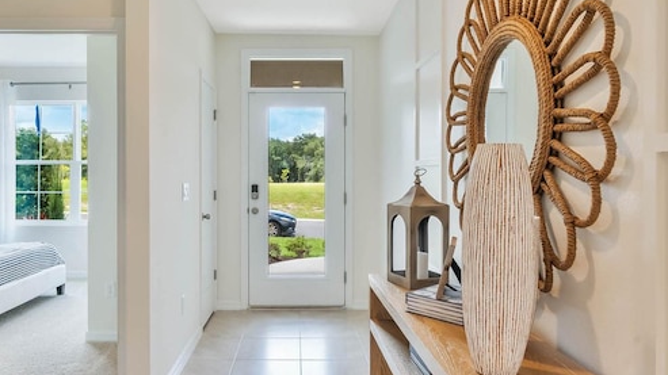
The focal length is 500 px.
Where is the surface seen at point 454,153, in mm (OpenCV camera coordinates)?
(509, -142, 2185)

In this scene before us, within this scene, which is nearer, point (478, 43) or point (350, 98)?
point (478, 43)

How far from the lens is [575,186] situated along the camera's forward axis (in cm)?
135

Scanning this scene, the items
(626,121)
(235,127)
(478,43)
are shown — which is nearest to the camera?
(626,121)

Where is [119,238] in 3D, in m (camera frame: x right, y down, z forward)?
(-1.05, 0.25, 2.40)

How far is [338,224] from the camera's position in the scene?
15.0 feet

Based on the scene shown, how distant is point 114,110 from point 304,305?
2.33 m

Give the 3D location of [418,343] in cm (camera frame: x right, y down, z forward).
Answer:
(23, 44, 141)

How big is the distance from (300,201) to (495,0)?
3.00m

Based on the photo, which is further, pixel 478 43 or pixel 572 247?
pixel 478 43

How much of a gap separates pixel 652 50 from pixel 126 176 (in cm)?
210

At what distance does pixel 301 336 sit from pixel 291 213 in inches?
48.1

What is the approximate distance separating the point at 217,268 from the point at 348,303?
1244mm

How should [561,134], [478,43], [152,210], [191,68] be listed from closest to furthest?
[561,134], [478,43], [152,210], [191,68]

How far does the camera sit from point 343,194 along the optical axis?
4.58 meters

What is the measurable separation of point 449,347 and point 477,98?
96 cm

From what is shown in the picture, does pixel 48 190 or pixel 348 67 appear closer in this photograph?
pixel 348 67

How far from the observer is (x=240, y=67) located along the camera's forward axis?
14.9ft

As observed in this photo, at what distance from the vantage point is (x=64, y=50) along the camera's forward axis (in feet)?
17.6

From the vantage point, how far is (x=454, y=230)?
7.85 ft

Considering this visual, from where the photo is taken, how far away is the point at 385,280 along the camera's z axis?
220cm

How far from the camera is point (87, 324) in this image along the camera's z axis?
3.85 meters

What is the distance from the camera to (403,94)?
3564 millimetres
